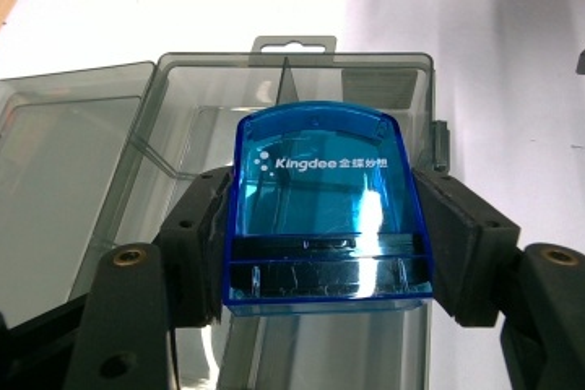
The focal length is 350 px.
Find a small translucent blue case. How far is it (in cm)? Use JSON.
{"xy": [329, 247], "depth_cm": 8.7}
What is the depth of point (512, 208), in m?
0.161
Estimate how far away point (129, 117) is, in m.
0.216
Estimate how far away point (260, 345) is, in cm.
15.4
